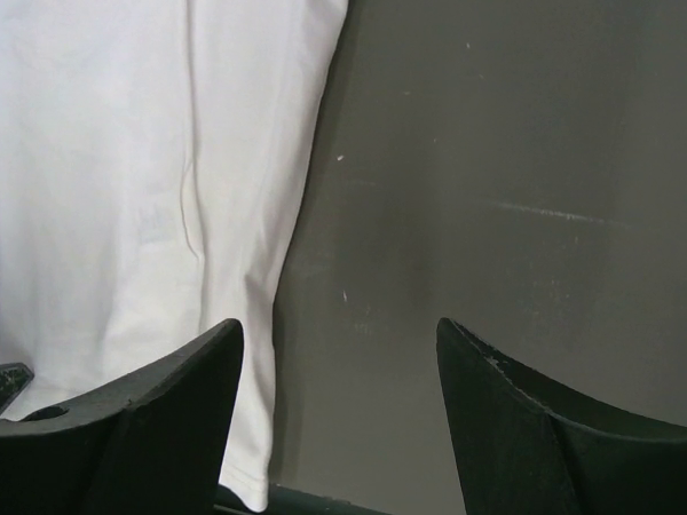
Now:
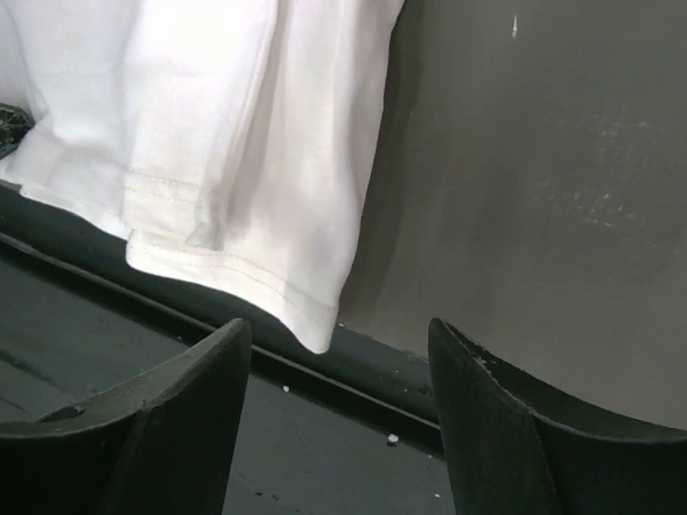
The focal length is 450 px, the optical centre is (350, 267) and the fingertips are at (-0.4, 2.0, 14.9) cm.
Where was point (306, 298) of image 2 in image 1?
[245, 474]
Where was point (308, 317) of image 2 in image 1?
[249, 488]
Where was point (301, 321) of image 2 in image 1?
[245, 490]
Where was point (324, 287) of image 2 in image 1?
[255, 467]
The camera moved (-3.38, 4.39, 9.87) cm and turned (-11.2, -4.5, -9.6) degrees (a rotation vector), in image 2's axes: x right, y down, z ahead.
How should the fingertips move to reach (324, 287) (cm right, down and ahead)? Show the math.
Same point in image 1: (255, 467)
Lens distortion: small
Without the rotation = (255, 467) rotated by (11.2, 4.5, 9.6) degrees = (273, 353)
Disparity in y = 353 - 287 = 66 px
Pixels from centre = 353 - 267 = 86 px
Depth = (focal length * move down - pixels from centre * move ahead) / disparity = (450 * 4.39 - 86 * 9.87) / 66 = (1975.5 - 848.82) / 66 = 1126.68 / 66 = 17.1 cm
Right of the camera = (x - centre x) * depth / focal length = (324 - 350) * 17.1 / 450 = -1.0 cm
Down from the camera = (y - centre y) * depth / focal length = (287 - 267) * 17.1 / 450 = 0.8 cm
From the fingertips = (right, down, depth) - fingertips = (-1.0, 0.8, 17.1) - (-0.4, 2.0, 14.9) = (-0.6, -1.2, 2.2) cm
Between the fingers? no
